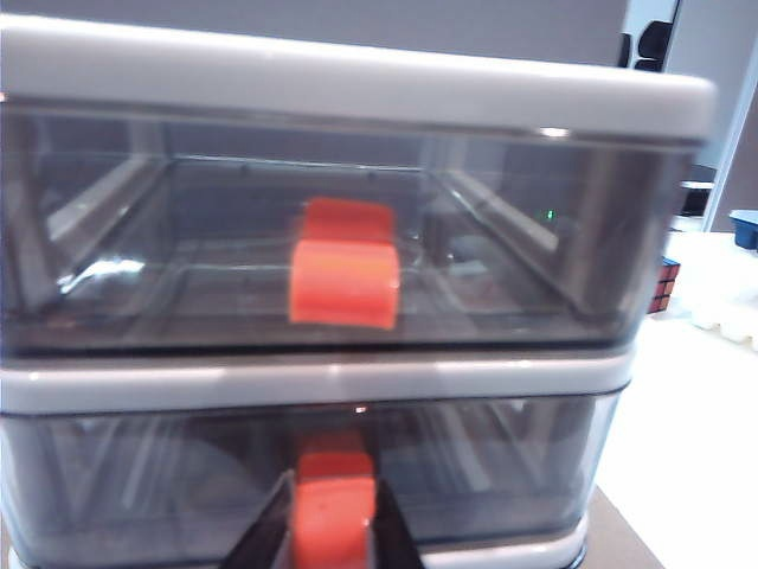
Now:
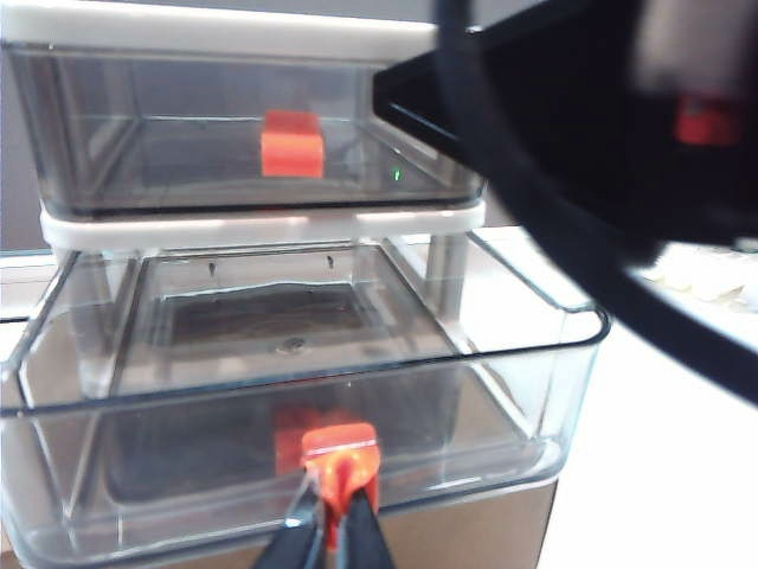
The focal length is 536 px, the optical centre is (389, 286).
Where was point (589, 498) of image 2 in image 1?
out of view
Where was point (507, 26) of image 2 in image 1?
moved
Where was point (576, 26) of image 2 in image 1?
out of view
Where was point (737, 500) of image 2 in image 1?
out of view
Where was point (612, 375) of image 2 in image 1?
[687, 453]
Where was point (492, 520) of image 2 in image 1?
out of view
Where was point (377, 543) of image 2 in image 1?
on the gripper
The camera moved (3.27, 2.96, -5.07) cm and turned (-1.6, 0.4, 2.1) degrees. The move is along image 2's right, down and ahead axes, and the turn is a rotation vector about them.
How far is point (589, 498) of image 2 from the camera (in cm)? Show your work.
In image 1: out of view, so can't triangulate
Depth by eye ≈ 32.7 cm
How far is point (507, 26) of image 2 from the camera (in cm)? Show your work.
In image 1: it moved, so can't triangulate
Depth by eye ≈ 10.9 cm
